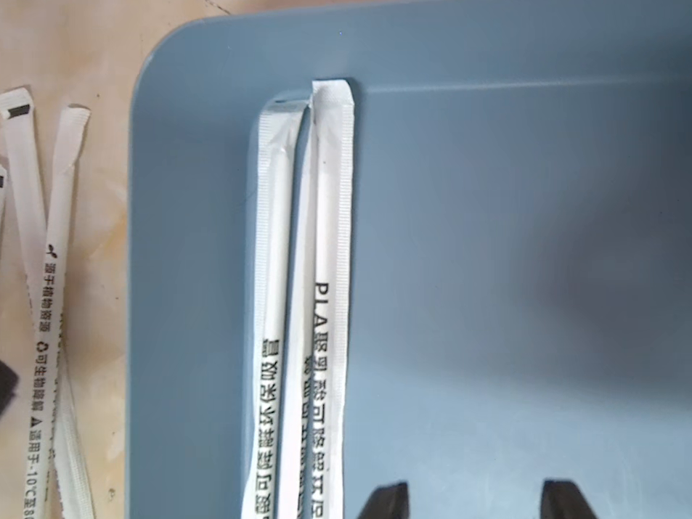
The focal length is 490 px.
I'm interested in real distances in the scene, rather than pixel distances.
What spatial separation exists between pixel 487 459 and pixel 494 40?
0.12 metres

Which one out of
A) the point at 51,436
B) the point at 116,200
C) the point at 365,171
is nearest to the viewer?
the point at 365,171

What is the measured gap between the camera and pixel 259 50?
0.512 feet

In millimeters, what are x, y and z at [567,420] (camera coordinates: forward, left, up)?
(139, -68, -46)

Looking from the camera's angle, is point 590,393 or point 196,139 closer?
point 590,393

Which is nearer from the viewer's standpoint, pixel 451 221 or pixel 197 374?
pixel 451 221

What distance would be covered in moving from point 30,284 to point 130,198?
0.12 m

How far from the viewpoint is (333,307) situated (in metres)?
0.17

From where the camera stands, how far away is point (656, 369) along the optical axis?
12.6 centimetres

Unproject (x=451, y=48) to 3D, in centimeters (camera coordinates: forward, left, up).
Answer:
(13.4, -3.0, 5.6)

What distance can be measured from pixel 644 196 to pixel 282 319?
0.13m

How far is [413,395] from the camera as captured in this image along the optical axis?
16.3 cm

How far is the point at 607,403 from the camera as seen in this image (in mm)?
133

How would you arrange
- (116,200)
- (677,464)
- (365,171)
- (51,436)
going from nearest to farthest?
(677,464)
(365,171)
(116,200)
(51,436)

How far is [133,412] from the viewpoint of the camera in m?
0.17

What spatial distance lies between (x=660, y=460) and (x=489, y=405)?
0.05m

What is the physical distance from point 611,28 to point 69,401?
0.830 ft

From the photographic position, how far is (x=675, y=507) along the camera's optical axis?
0.12 metres

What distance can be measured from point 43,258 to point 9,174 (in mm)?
41

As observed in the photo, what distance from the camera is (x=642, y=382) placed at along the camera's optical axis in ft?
0.42

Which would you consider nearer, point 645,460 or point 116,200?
point 645,460

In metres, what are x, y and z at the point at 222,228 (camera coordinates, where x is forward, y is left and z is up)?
(0.188, 0.040, 0.010)

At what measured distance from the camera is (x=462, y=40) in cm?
12.9
